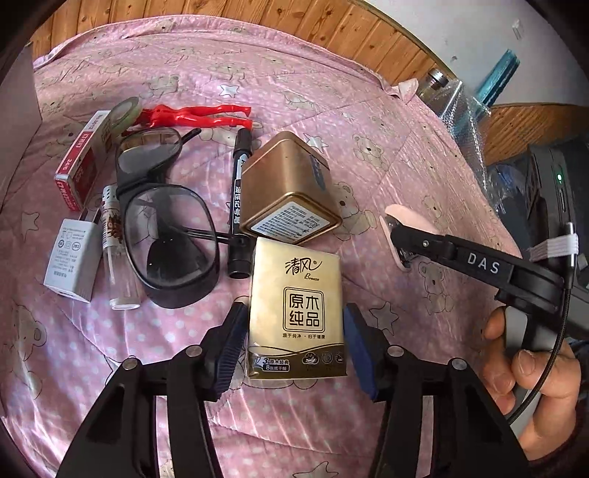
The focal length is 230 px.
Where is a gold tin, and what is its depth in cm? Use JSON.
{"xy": [289, 191], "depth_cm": 10.8}
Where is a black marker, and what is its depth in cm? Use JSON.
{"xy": [237, 198], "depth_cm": 14.4}
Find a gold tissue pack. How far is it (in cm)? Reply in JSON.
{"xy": [296, 312], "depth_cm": 11.2}
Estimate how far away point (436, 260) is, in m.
0.136
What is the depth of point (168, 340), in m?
0.101
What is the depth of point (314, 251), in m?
0.129
